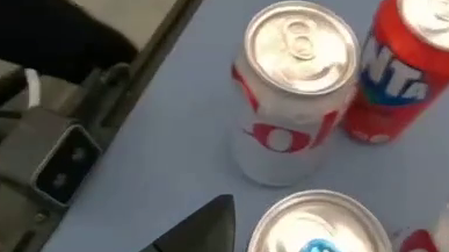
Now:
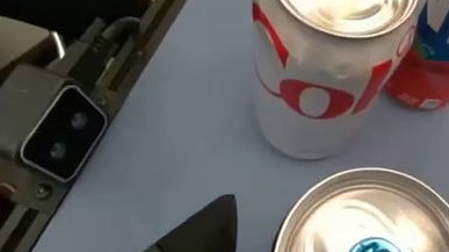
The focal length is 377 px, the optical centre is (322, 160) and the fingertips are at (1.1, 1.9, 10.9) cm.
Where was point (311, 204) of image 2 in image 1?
[274, 216]
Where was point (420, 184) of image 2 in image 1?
[354, 202]
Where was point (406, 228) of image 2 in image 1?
[343, 232]
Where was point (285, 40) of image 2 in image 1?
[257, 94]
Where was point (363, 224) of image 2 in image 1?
[312, 229]
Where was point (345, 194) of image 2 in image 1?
[299, 209]
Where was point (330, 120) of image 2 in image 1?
[292, 153]
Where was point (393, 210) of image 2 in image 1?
[334, 220]
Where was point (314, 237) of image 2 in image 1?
[277, 238]
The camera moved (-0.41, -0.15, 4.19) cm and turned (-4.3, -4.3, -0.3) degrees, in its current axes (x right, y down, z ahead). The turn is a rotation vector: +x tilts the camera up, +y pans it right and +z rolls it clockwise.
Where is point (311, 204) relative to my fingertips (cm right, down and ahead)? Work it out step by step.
In image 1: (274, 216)
Lens distortion: small
With the camera's turn undone = (274, 216) rotated by (4.3, 4.3, 0.3) degrees = (303, 187)
Disparity in y = 187 - 204 = -17 px
Pixels from centre = 187 - 160 = 27 px
Depth = (focal length * move down - pixels from centre * move ahead) / disparity = (377 * (-0.15) - 27 * 4.19) / (-17) = (-56.55 - 113.13) / (-17) = -169.68 / (-17) = 10.0 cm
Right of the camera = (x - centre x) * depth / focal length = (311 - 322) * 10.0 / 377 = -0.3 cm
Down from the camera = (y - centre y) * depth / focal length = (204 - 160) * 10.0 / 377 = 1.2 cm
Offset = (right, down, depth) - fingertips = (-0.3, 1.2, 10.0) - (1.1, 1.9, 10.9) = (-1.4, -0.7, -0.9) cm
Would the fingertips close on that exact spot? yes
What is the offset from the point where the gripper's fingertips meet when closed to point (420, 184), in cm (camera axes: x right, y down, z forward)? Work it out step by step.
In image 1: (354, 202)
Lens distortion: small
With the camera's turn undone = (354, 202) rotated by (4.3, 4.3, 0.3) degrees = (382, 174)
Disparity in x = 382 - 420 = -38 px
Pixels from centre = 382 - 322 = 60 px
Depth = (focal length * move right - pixels from centre * move ahead) / disparity = (377 * (-0.41) - 60 * 4.19) / (-38) = (-154.57 - 251.4) / (-38) = -405.97 / (-38) = 10.7 cm
Right of the camera = (x - centre x) * depth / focal length = (420 - 322) * 10.7 / 377 = 2.8 cm
Down from the camera = (y - centre y) * depth / focal length = (184 - 160) * 10.7 / 377 = 0.7 cm
Offset = (right, down, depth) - fingertips = (2.8, 0.7, 10.7) - (1.1, 1.9, 10.9) = (1.7, -1.2, -0.2) cm
Would the fingertips close on that exact spot? maybe
